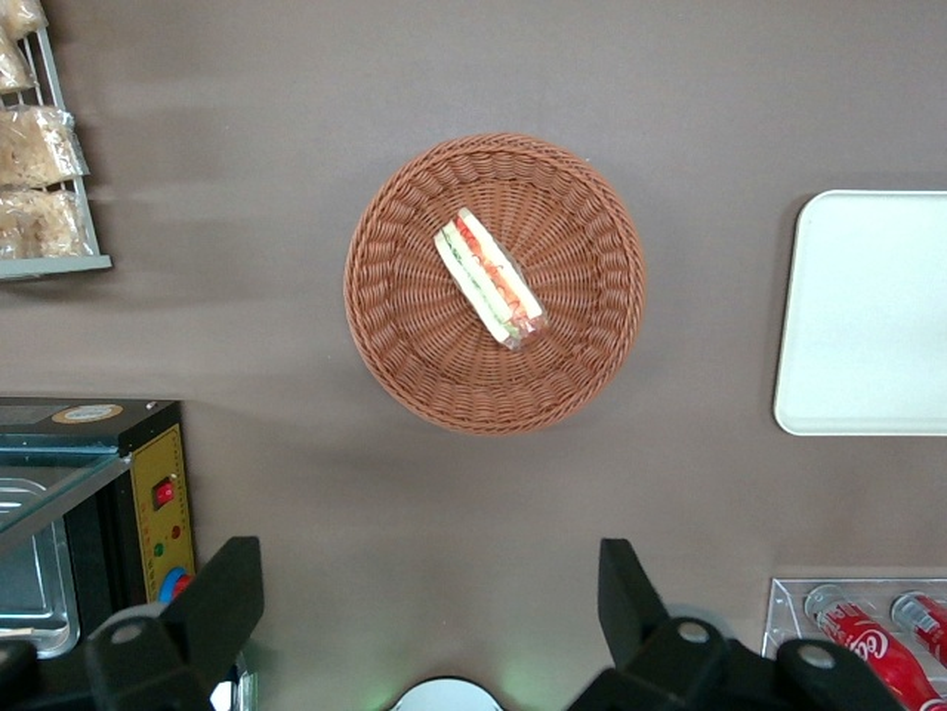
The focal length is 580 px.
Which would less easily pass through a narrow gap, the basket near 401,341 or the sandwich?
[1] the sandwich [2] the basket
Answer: 2
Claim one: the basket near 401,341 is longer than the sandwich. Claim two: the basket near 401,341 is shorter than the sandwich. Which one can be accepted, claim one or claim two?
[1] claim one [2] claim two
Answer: 1
